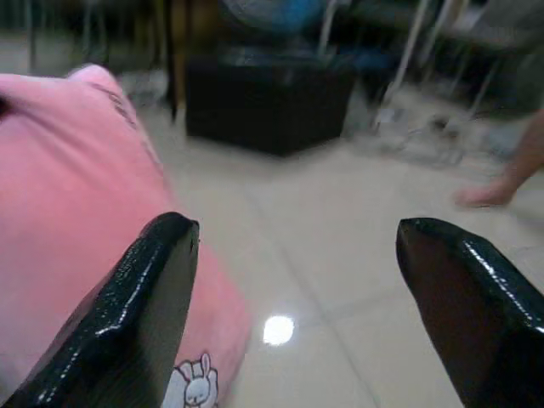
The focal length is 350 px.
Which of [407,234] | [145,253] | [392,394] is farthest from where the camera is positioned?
[392,394]

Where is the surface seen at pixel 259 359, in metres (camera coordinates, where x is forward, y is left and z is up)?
(0.633, 0.022, -0.291)

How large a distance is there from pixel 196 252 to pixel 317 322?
66.0cm

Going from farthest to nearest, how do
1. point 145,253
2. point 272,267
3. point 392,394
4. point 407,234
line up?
point 272,267 → point 392,394 → point 407,234 → point 145,253

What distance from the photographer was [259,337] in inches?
26.45

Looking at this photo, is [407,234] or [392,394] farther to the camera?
[392,394]

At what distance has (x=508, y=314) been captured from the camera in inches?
2.40

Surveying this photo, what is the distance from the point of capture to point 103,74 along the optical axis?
0.375 m

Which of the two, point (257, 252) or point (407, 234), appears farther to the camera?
point (257, 252)

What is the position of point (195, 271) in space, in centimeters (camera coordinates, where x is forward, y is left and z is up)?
(10.1, 2.2, -2.1)

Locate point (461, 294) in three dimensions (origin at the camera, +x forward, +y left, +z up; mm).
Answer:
(73, -40, -20)

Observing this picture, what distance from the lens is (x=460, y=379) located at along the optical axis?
7.6 centimetres

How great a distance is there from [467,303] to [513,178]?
1.250m

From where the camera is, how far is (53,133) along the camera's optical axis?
11.51 inches

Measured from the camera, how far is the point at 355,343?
680 mm

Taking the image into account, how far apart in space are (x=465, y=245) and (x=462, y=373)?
0.092 ft

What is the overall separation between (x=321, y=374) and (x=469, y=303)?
2.058 feet

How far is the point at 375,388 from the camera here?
61.3 cm

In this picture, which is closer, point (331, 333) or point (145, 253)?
point (145, 253)

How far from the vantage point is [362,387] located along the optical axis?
2.010 feet

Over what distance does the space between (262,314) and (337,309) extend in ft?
0.539

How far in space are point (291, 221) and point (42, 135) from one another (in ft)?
2.325

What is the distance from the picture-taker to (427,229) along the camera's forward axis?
0.285 ft
